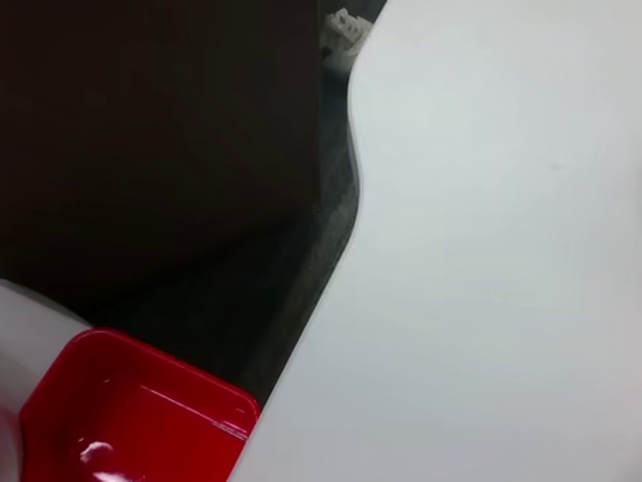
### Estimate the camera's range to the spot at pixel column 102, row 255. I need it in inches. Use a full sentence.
In this image, the depth of the spot at pixel column 102, row 255 is roughly 35.3 inches.

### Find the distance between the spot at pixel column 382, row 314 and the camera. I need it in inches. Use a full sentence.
In camera coordinates, the spot at pixel column 382, row 314 has a depth of 8.8 inches.

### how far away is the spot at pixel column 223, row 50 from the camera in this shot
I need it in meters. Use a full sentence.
In this image, the depth of the spot at pixel column 223, row 50 is roughly 0.723 meters.

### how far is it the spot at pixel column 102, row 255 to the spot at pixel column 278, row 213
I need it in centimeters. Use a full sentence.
The distance from the spot at pixel column 102, row 255 to the spot at pixel column 278, row 213 is 19.9 centimeters.

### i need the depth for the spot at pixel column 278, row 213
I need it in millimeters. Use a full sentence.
The estimated depth of the spot at pixel column 278, row 213 from the camera is 975 millimeters.

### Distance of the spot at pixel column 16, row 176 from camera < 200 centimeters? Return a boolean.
true

